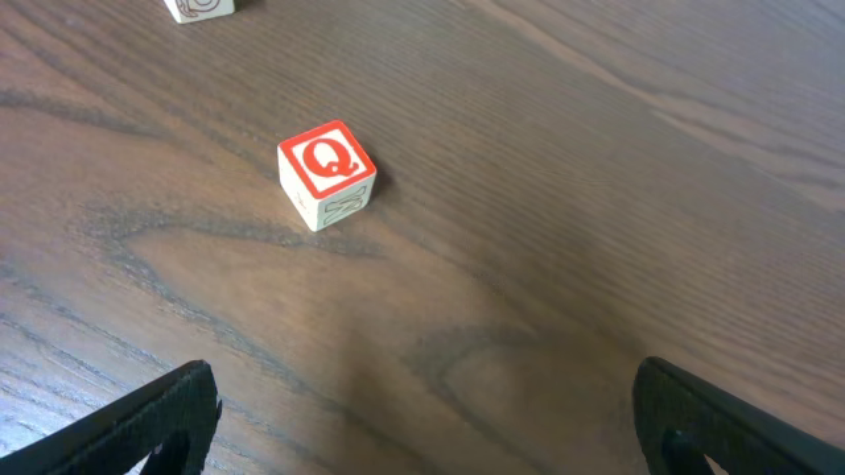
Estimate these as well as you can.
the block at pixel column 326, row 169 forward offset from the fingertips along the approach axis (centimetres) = 9.4
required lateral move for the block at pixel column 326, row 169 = left
